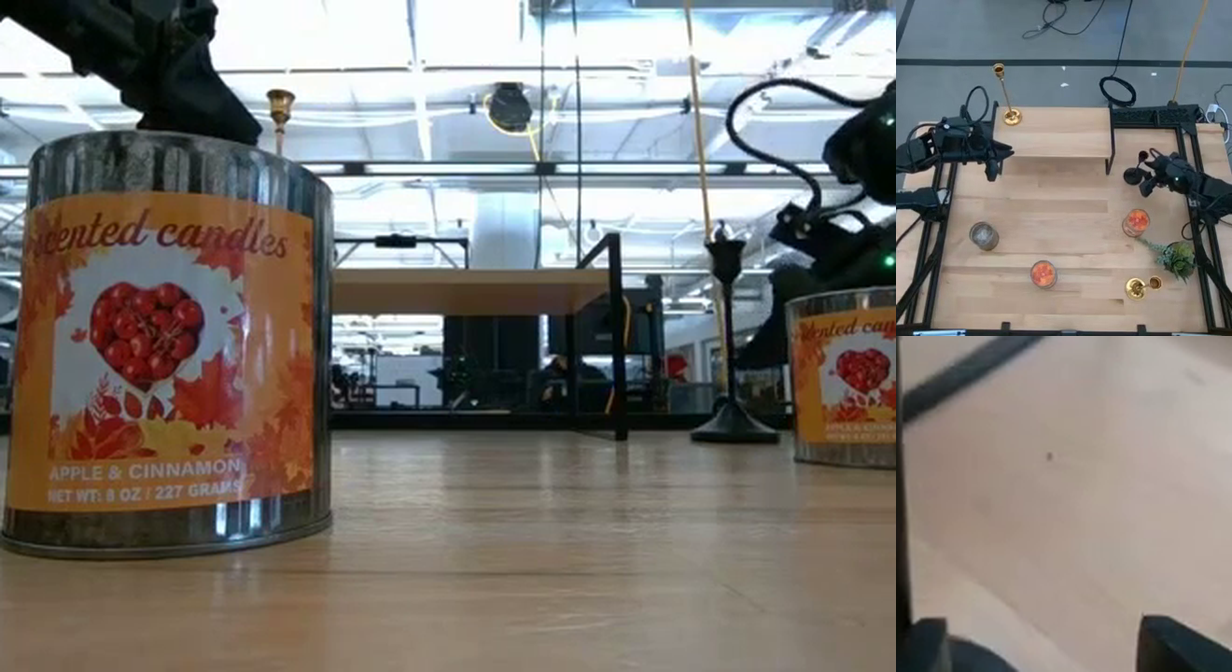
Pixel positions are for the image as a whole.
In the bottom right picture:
**Question:** What's the z-distance of pixel [923, 653] from the camera, in inches? A rough figure will do.
**Answer:** 3

**Question:** Looking at this photo, what's the depth of pixel [1183, 565], in inches? A rough figure will do.
**Answer:** 8

**Question:** Please determine how far apart pixel [1204, 365] and pixel [1183, 565] are. Report lengths in inches. A rough figure will do.
**Answer:** 4

**Question:** the camera and pixel [978, 393] less than 20 inches apart? True or false?
**Answer:** True.

**Question:** In three-dimensional space, how far apart are pixel [920, 416] and pixel [923, 653], in inches? A rough figure will do.
**Answer:** 6

**Question:** Would pixel [920, 416] be more than 7 inches from the camera in this shot? True or false?
**Answer:** True.

